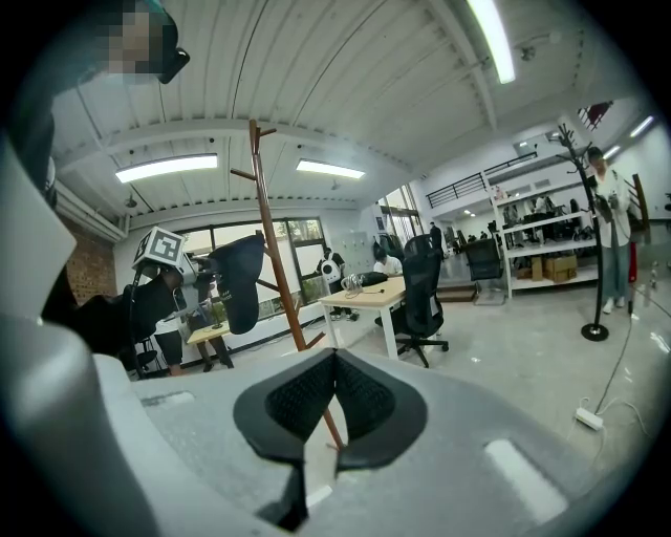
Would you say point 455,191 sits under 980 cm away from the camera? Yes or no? Yes.
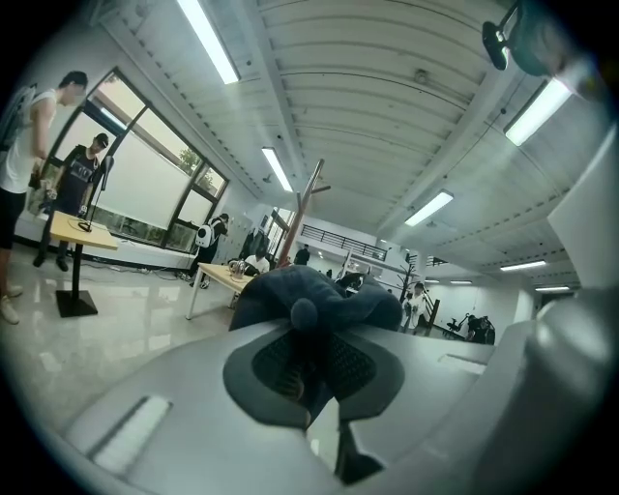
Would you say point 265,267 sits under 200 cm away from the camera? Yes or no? No.
